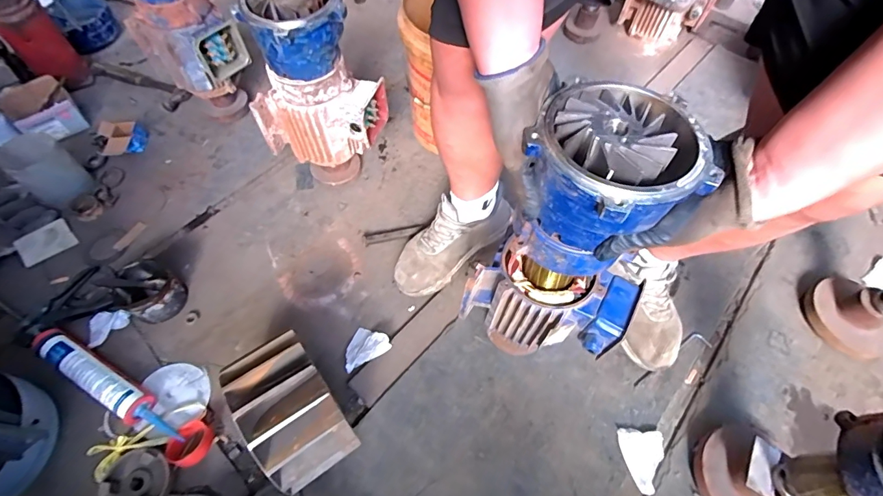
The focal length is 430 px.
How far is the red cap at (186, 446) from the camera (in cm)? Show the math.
Edges: (205, 422), (170, 463)
Actual size ≈ 9.2 cm
Size in pixels = √((205 - 170)² + (463 - 422)²) = 54 px
Distance from the camera = focal length × actual size / size in pixels = 430 × 9.2 / 54 = 73.3 cm
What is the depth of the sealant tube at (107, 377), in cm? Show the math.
Edges: (34, 336), (184, 440)
Actual size ≈ 32.7 cm
Size in pixels = √((184 - 34)² + (440 - 336)²) = 183 px
Distance from the camera = focal length × actual size / size in pixels = 430 × 32.7 / 183 = 76.8 cm
